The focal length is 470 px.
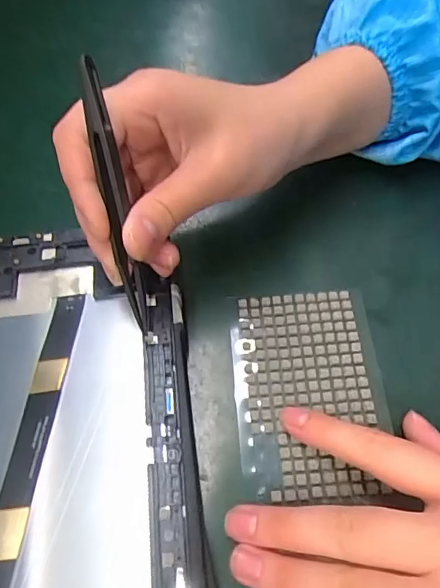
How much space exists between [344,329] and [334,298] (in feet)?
0.060

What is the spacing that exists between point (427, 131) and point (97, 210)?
0.185 metres

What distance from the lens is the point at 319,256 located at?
10.29 inches

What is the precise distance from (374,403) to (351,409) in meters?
0.011

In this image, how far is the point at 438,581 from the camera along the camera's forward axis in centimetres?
14.5

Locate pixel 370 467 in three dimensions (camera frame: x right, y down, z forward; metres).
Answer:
(0.059, 0.068, 0.185)

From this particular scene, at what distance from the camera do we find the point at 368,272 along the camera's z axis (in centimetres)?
25.8

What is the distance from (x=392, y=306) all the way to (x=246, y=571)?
145 mm

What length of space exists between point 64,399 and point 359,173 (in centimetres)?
20.9

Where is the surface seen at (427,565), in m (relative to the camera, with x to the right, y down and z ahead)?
(0.067, 0.087, 0.151)

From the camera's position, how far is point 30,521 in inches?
7.12

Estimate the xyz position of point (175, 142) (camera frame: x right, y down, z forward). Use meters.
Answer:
(-0.019, -0.064, 0.198)

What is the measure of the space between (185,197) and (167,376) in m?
0.077

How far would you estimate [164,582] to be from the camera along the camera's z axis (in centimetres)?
16.7

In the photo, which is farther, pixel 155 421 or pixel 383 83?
pixel 383 83

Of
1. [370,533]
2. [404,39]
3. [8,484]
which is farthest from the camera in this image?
[404,39]

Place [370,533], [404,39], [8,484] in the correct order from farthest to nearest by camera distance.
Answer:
1. [404,39]
2. [8,484]
3. [370,533]

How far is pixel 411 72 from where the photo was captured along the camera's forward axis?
24.5 cm

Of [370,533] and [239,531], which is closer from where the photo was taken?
[370,533]

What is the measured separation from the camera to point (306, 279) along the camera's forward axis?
9.99 inches

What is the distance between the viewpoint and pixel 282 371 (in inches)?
9.01

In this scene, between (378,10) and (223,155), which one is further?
(378,10)

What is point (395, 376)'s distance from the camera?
0.744ft
